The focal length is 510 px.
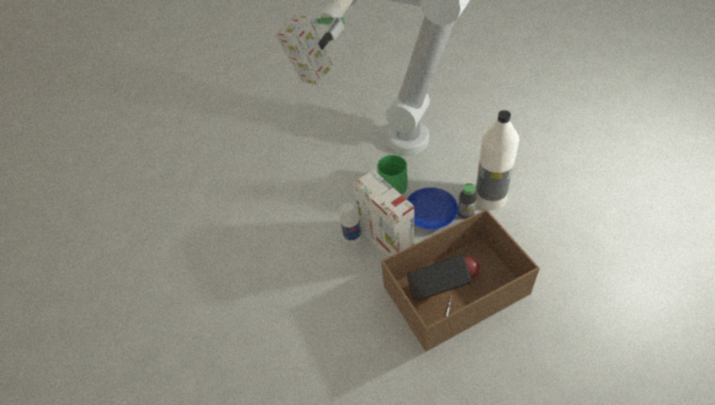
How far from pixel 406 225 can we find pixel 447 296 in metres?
0.206

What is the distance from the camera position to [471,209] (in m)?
1.373

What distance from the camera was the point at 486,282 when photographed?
127.3cm

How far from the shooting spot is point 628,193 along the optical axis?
140.7cm

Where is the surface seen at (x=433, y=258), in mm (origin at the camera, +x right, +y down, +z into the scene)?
(196, 144, 1311)

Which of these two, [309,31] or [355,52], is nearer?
[309,31]

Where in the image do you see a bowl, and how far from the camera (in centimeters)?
(433, 207), 143.4 centimeters

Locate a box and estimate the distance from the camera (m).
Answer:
(384,214), 1.204 m

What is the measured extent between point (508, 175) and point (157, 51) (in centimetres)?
152.7

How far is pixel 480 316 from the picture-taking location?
1186mm

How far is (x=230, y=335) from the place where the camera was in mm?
1250

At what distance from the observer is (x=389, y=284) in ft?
4.042

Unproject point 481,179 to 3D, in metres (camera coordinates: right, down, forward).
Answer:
(0.328, -0.061, 1.346)

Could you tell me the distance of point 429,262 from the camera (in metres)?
1.316

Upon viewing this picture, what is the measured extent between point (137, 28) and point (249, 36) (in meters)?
0.528

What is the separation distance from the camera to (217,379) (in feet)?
3.881

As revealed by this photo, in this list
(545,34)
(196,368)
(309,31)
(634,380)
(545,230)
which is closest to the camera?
(634,380)

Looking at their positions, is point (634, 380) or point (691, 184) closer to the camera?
point (634, 380)

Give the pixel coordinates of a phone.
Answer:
(438,278)

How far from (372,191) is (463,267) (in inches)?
10.97
